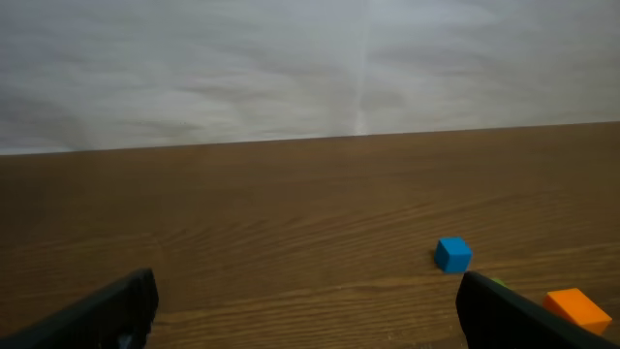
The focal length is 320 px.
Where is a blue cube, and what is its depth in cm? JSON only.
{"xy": [452, 252], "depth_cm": 34.0}
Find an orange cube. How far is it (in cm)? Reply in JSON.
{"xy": [567, 303], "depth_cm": 22.3}
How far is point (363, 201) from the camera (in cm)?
46.5
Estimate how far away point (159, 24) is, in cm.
50.9
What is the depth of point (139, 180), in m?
0.50
